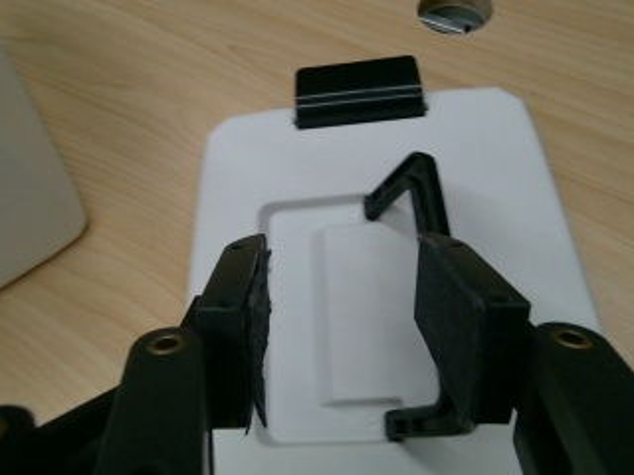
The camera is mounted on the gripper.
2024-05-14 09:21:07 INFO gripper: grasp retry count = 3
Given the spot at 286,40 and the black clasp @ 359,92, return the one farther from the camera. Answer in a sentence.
Between the black clasp @ 359,92 and the spot at 286,40, the one that lies farther from the camera is the spot at 286,40.
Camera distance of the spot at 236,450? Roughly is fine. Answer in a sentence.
The spot at 236,450 appears at a camera distance of 17 cm.
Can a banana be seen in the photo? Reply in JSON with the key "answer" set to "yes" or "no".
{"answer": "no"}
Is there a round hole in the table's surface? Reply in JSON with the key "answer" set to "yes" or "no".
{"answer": "yes"}
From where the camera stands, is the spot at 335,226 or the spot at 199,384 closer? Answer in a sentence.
Out of the spot at 335,226 and the spot at 199,384, closest to the camera is the spot at 199,384.
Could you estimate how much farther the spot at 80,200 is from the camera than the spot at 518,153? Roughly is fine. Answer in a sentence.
Relative to the camera, the spot at 80,200 is deeper than the spot at 518,153 by 5 cm.
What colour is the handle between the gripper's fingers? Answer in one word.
Black
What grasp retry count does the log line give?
The log line gives a grasp retry count of 3.
